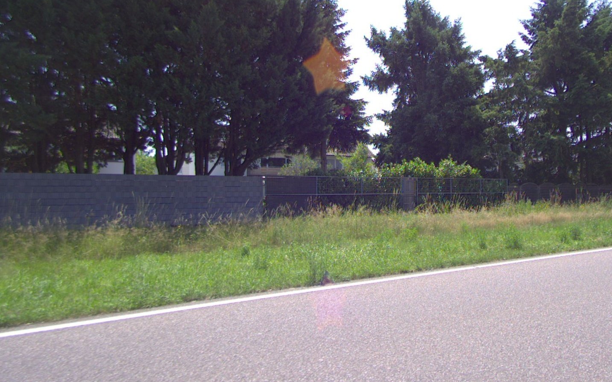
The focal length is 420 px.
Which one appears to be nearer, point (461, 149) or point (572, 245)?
point (572, 245)

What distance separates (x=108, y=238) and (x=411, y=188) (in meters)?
15.5

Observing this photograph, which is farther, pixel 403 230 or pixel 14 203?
pixel 14 203

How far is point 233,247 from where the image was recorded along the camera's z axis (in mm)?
8785

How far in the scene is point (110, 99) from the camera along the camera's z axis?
12.7 meters

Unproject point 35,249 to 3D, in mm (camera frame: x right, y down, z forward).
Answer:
(-4912, 1012, 8216)

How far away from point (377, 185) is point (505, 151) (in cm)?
898

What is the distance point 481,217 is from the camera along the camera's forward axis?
13763 millimetres

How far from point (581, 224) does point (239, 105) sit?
11.2 m

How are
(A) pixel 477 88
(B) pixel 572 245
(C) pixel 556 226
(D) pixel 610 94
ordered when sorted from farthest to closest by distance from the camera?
(A) pixel 477 88
(D) pixel 610 94
(C) pixel 556 226
(B) pixel 572 245

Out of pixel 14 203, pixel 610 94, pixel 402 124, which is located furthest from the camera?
pixel 402 124

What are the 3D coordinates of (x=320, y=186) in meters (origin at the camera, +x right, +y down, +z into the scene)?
(0.65, -0.22, 18.77)

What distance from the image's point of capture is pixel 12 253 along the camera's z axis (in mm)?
7967

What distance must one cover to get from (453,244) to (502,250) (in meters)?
1.14

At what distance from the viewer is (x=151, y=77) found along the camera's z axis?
13.1m

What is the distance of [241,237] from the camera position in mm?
9928

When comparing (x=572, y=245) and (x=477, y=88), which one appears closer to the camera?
(x=572, y=245)

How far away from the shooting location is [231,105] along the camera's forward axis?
14153 millimetres

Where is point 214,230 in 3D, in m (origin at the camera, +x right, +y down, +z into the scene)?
(-2.05, 0.84, 9.77)

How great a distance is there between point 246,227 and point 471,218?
7.37 metres

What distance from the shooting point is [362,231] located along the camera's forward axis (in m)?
11.1

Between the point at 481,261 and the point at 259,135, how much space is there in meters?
10.2

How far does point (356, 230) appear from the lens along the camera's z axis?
1114 cm
